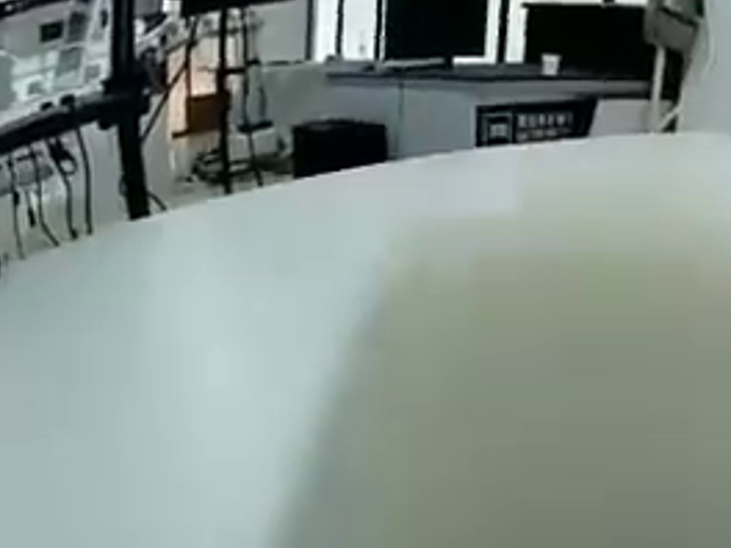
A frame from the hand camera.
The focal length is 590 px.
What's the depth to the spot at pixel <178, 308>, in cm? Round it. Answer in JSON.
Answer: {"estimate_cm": 33}
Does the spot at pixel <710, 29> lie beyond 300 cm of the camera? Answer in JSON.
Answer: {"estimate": false}
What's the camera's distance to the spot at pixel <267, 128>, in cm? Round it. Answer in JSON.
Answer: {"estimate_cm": 444}
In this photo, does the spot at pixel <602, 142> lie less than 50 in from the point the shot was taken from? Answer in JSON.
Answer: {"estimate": true}
